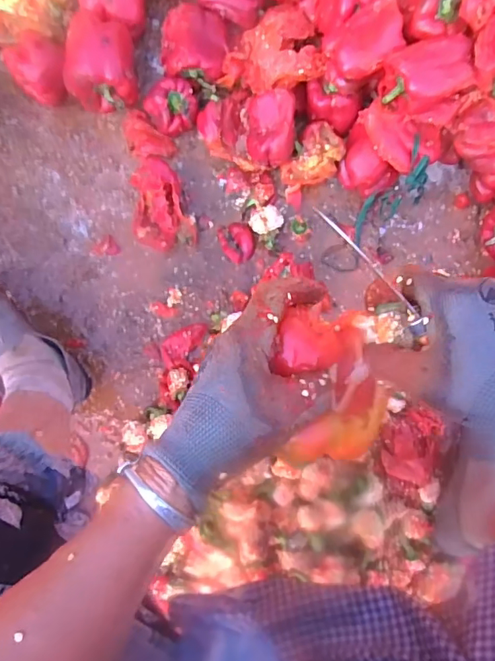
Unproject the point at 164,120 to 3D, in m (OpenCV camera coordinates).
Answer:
(-0.113, -0.287, 0.721)

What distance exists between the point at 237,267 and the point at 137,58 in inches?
13.05

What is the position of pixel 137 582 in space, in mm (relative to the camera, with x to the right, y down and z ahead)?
(-60, 138, 258)

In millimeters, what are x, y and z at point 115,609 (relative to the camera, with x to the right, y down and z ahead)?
(-68, 145, 245)

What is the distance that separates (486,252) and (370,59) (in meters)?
0.317

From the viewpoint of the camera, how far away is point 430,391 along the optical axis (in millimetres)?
272

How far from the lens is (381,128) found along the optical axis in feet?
2.141

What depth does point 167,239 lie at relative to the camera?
0.724 m

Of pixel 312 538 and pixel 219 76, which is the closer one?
pixel 312 538

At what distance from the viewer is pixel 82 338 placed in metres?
0.731

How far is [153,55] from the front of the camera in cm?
77.8

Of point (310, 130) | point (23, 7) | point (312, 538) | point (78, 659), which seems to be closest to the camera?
point (78, 659)

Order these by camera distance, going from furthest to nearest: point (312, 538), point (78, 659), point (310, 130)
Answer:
point (310, 130) > point (312, 538) > point (78, 659)

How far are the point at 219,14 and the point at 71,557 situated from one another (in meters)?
0.740

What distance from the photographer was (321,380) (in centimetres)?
30.0

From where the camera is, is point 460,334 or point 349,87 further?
point 349,87

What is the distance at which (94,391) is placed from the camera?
722 millimetres

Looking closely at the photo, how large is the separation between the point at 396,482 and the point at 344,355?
0.384 m

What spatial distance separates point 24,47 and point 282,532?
734mm

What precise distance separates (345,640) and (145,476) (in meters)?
0.336

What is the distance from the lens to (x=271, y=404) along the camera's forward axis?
0.278 metres

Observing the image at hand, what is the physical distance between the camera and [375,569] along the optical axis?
62.8 cm

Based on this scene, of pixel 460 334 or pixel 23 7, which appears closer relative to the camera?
pixel 460 334
